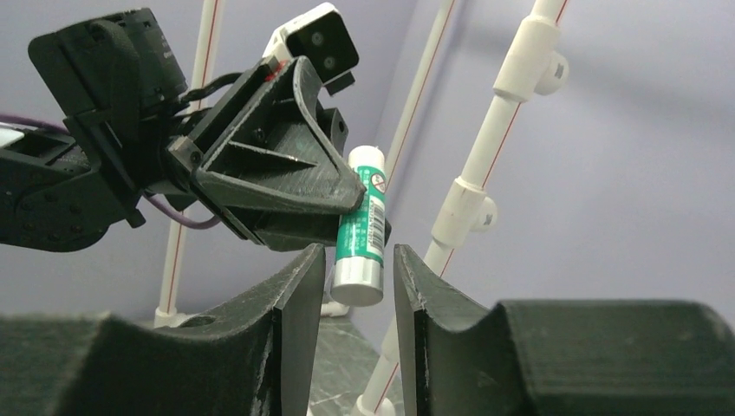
closer one? the point at column 548, row 270 / the point at column 242, row 313
=> That's the point at column 242, row 313.
What's the depth of the point at column 335, row 229 in this frame? Roughly is fine.
=> Roughly 18 cm from the viewpoint.
The point at column 244, row 310 and the point at column 23, row 76: which is further from the camera?
=> It's the point at column 23, row 76.
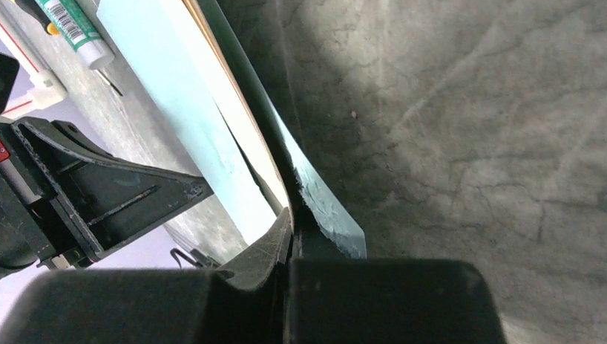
closer one? the point at column 242, row 166 / the point at column 463, row 241
=> That's the point at column 463, row 241.
What's the depth of the point at column 308, row 22 in this frame? Roughly is fine.
=> Roughly 8 cm from the viewpoint.
The point at column 596, row 302 and the point at column 338, row 208: which is further from the camera?
=> It's the point at column 338, row 208.
